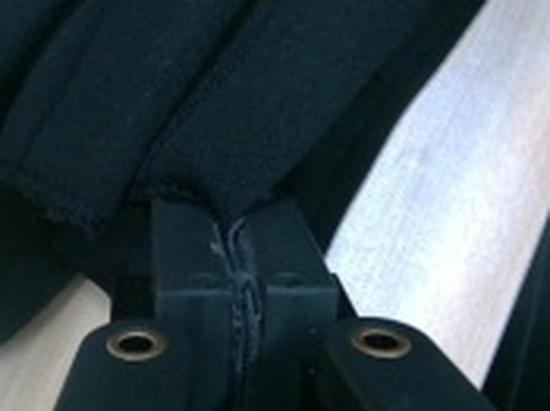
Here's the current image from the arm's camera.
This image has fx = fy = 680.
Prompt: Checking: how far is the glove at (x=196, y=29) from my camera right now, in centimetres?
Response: 12.7 centimetres

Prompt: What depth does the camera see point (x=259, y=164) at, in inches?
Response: 4.7 inches

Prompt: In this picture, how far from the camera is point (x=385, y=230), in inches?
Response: 7.4 inches

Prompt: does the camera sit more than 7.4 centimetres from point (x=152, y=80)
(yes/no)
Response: yes

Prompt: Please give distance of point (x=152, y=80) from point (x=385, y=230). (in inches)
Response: 3.4 inches

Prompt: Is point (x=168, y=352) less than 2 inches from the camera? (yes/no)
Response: no

